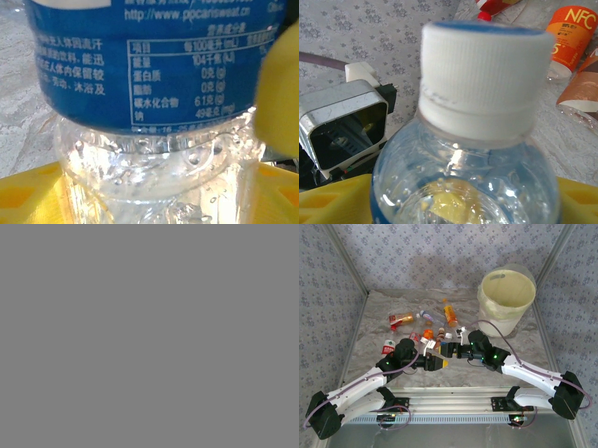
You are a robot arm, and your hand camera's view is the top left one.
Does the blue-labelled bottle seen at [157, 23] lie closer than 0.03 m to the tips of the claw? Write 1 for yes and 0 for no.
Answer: 0
